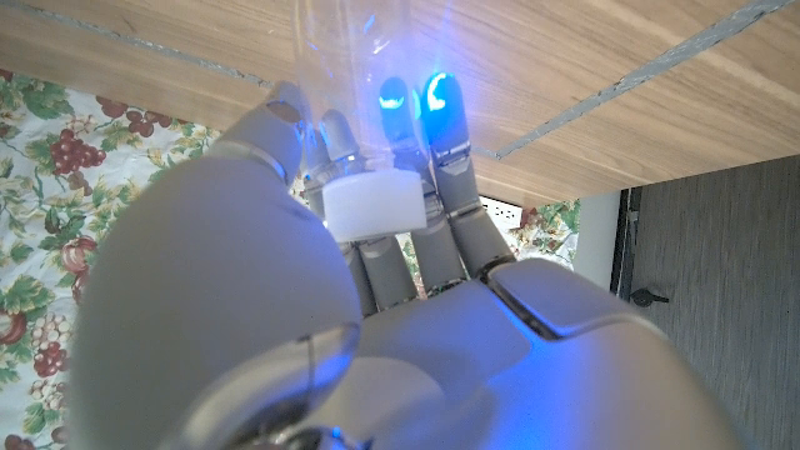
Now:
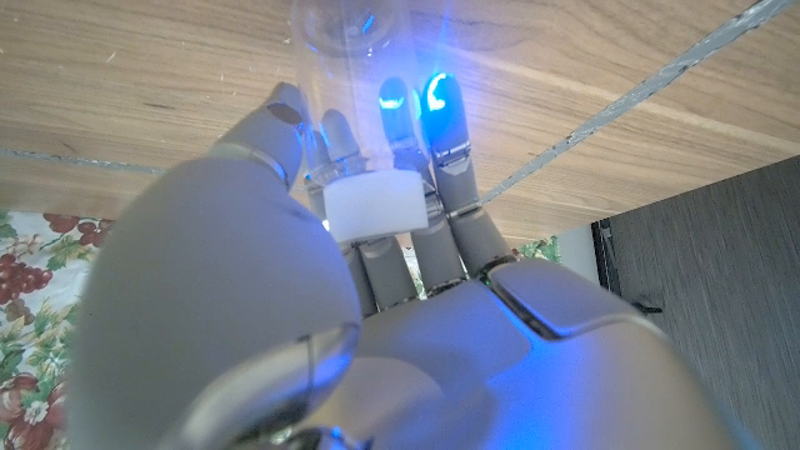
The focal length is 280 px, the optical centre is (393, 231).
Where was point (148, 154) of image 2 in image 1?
[199, 43]
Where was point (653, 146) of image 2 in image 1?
[704, 107]
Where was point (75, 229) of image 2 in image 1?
[124, 116]
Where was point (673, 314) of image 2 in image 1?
[679, 306]
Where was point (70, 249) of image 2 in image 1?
[120, 134]
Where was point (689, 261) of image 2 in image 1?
[713, 258]
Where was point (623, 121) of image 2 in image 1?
[679, 72]
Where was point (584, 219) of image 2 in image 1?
[613, 184]
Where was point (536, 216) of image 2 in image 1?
[564, 173]
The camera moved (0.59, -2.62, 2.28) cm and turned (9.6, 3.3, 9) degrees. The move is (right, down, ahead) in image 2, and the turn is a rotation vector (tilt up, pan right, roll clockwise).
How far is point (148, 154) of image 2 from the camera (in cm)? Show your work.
Match in image 1: (199, 43)
Lens distortion: small, but non-square pixels can throw off triangulation
Depth ≈ 30.8 cm
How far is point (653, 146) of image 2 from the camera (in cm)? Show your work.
Match in image 1: (704, 107)
Lens distortion: small, but non-square pixels can throw off triangulation
Depth ≈ 26.2 cm
